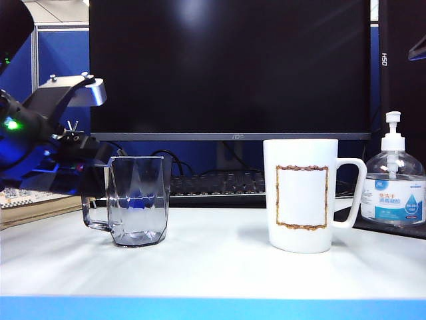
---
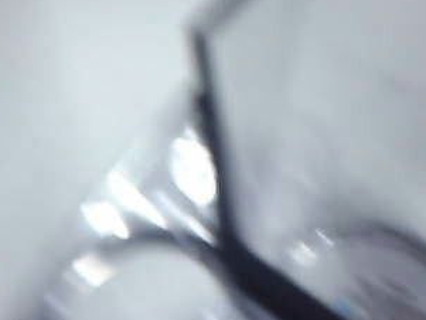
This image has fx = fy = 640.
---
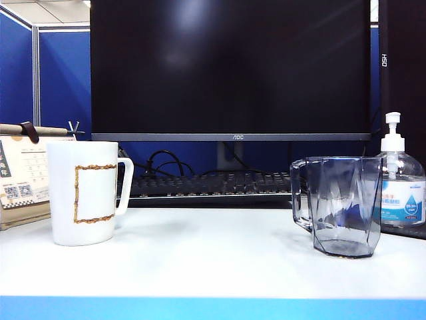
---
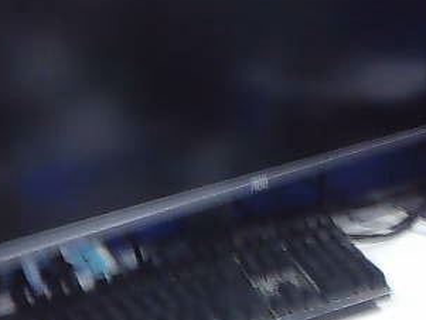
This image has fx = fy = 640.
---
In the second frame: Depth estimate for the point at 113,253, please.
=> roughly 18.1 centimetres
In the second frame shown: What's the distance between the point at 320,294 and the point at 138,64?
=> roughly 9.6 centimetres
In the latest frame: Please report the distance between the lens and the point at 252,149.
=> roughly 71.2 centimetres
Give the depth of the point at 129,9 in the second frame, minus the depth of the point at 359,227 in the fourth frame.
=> -67.5 centimetres
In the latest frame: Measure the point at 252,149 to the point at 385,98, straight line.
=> roughly 20.6 centimetres
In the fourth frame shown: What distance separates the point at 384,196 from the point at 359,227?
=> roughly 9.9 centimetres
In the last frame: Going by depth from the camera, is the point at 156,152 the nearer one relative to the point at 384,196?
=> yep
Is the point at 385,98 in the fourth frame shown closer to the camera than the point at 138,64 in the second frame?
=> nope
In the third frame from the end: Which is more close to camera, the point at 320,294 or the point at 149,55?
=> the point at 320,294
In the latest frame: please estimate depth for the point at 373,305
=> roughly 73.9 centimetres
